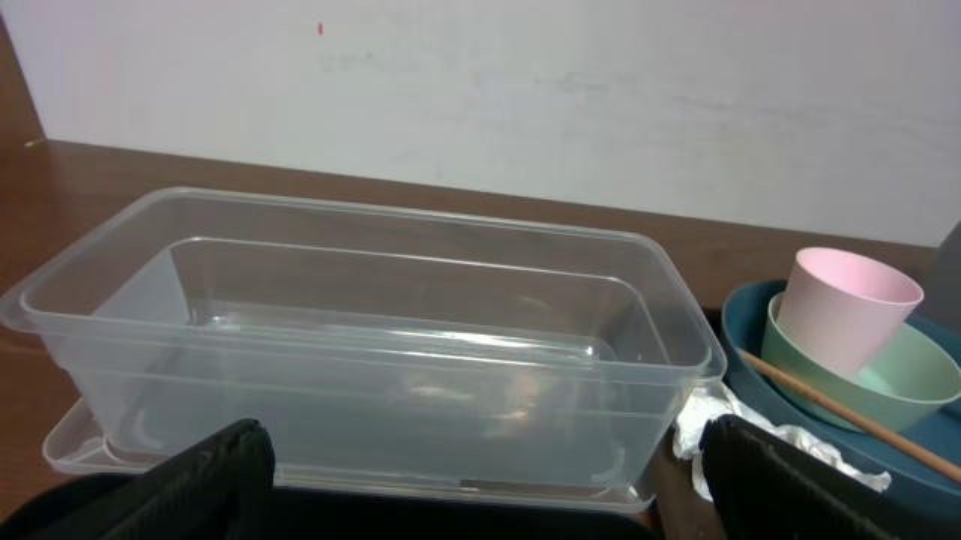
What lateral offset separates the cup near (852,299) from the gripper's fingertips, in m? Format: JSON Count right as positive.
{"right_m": 0.237}

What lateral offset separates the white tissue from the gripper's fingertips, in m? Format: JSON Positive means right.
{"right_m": 0.144}

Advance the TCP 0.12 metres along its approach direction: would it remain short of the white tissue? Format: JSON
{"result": true}

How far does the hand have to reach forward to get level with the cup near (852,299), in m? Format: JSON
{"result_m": 0.200}

